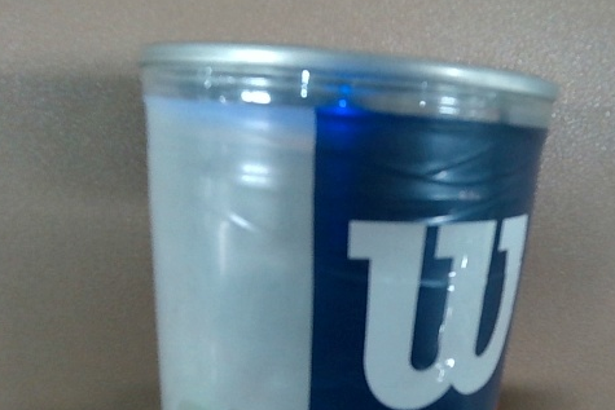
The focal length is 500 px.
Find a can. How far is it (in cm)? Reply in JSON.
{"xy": [348, 329], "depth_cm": 8.9}
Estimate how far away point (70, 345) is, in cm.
14.7
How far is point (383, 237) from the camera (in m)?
0.09
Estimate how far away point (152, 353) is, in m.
0.15
